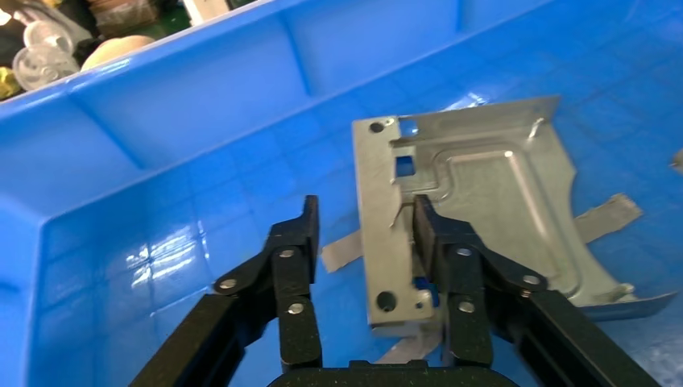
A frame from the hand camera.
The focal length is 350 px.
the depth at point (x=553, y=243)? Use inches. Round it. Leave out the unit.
7
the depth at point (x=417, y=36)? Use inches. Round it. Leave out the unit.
10
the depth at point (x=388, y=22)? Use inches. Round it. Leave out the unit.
10
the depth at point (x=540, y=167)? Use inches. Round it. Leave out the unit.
8
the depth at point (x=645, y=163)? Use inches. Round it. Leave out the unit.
8
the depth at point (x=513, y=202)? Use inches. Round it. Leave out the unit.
8
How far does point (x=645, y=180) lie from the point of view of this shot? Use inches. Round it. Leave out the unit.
7
